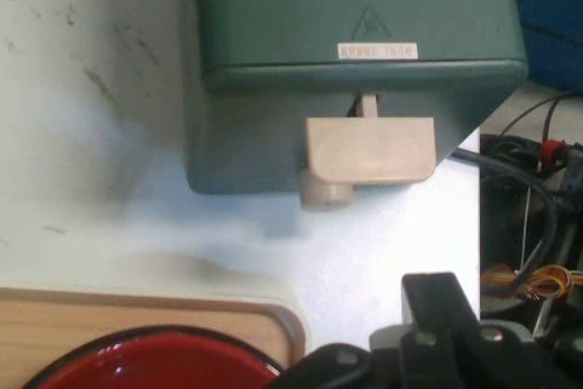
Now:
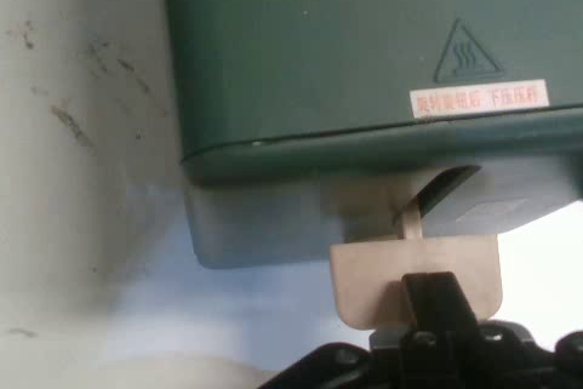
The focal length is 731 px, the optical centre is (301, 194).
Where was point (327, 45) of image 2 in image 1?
[291, 13]
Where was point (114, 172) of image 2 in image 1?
[128, 121]
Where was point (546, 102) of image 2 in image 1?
[416, 56]
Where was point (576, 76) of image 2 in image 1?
[436, 44]
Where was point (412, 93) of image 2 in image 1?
[339, 45]
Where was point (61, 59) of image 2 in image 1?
[93, 35]
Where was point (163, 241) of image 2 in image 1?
[162, 173]
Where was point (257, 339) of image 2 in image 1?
[228, 248]
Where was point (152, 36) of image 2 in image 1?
[162, 24]
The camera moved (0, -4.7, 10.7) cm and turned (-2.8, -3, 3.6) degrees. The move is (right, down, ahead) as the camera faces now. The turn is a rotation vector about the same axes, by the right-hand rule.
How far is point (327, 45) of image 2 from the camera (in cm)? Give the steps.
Match in image 1: (291, 13)
Lens distortion: small
Without the rotation = (291, 13) rotated by (2.8, 3, -3.6) degrees = (317, -26)
Shift in y = -26 - 45 = -71 px
Pixels from centre = -26 - 194 = -220 px
Depth = (focal length * move down - pixels from centre * move ahead) / shift = (731 * (-4.7) - (-220) * 10.7) / (-71) = (-3435.7 - (-2354)) / (-71) = -1081.7 / (-71) = 15.2 cm
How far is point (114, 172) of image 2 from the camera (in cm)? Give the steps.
Match in image 1: (128, 121)
Lens distortion: small
Without the rotation = (128, 121) rotated by (2.8, 3, -3.6) degrees = (162, 96)
Shift in y = 96 - 172 = -76 px
Pixels from centre = 96 - 194 = -98 px
Depth = (focal length * move down - pixels from centre * move ahead) / shift = (731 * (-4.7) - (-98) * 10.7) / (-76) = (-3435.7 - (-1048.6)) / (-76) = -2387.1 / (-76) = 31.4 cm
